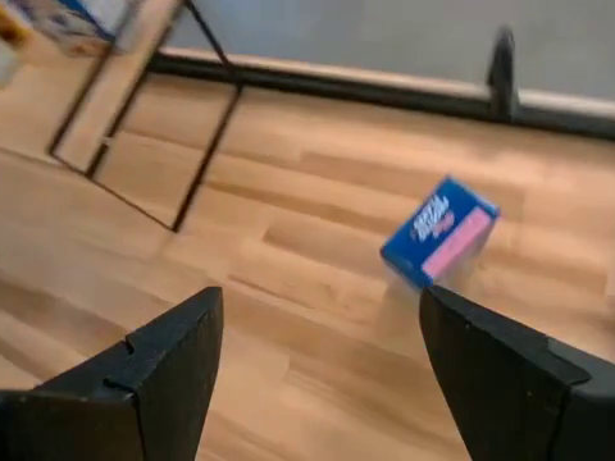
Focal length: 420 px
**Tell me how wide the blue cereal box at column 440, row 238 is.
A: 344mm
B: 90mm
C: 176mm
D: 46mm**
D

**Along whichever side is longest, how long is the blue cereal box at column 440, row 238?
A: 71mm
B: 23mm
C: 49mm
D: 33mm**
A

